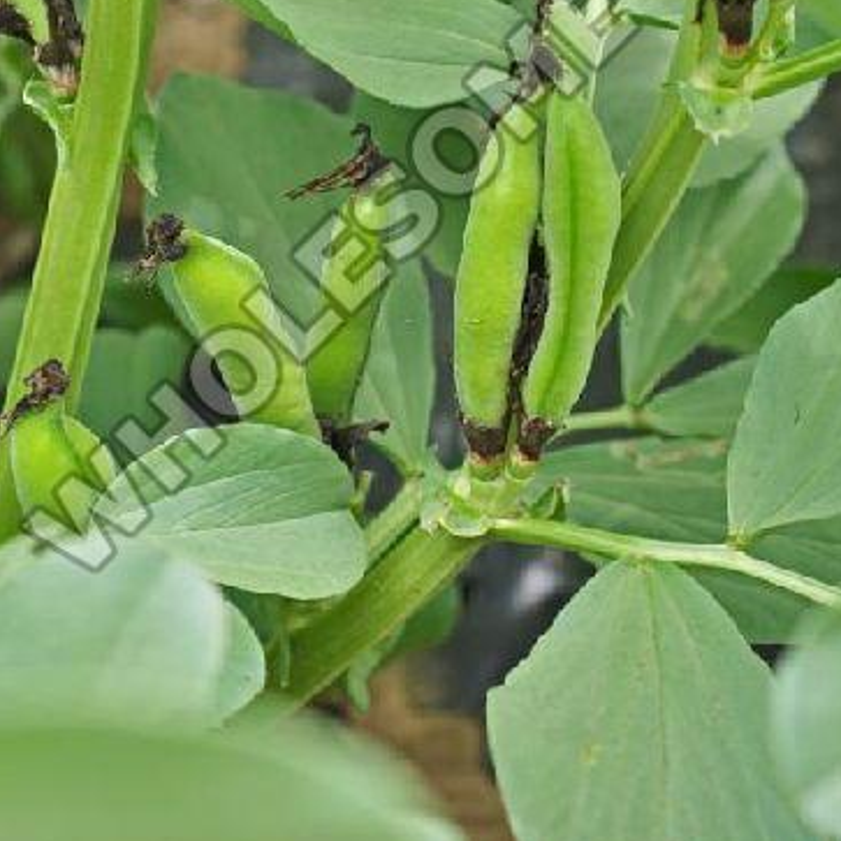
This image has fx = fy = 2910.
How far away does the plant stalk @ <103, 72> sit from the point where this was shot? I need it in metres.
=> 0.527
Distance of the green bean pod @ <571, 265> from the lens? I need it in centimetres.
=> 49.6
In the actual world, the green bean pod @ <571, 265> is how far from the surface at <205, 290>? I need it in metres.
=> 0.078
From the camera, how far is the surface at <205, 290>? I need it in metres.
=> 0.540
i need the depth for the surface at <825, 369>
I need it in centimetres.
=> 50.4
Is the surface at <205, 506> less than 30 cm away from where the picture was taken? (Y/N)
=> N
